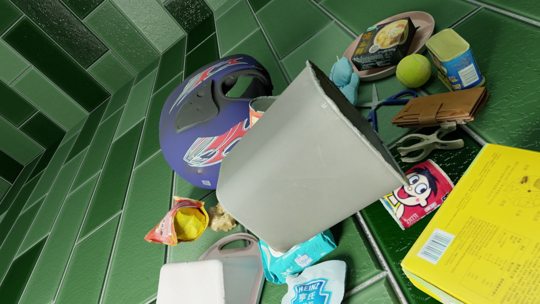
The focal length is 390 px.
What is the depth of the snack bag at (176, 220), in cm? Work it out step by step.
Opposite edges: (144, 239), (203, 202)
Real size ≈ 15.9 cm
Size in pixels = √((203 − 144)² + (239 − 202)²) = 70 px
Distance from the camera = focal length × real size / size in pixels = 390 × 15.9 / 70 = 88.6 cm
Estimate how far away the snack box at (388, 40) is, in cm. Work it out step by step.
Opposite edges: (352, 54), (413, 38)
Real size ≈ 14.0 cm
Size in pixels = √((413 − 352)² + (54 − 38)²) = 63 px
Distance from the camera = focal length × real size / size in pixels = 390 × 14.0 / 63 = 86.7 cm
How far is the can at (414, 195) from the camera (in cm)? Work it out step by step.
Opposite edges: (390, 214), (444, 172)
Real size ≈ 10.1 cm
Size in pixels = √((444 − 390)² + (214 − 172)²) = 68 px
Distance from the camera = focal length × real size / size in pixels = 390 × 10.1 / 68 = 57.9 cm
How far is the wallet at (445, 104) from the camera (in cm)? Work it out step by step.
Opposite edges: (391, 120), (485, 104)
Real size ≈ 16.3 cm
Size in pixels = √((485 − 391)² + (120 − 104)²) = 95 px
Distance from the camera = focal length × real size / size in pixels = 390 × 16.3 / 95 = 66.9 cm
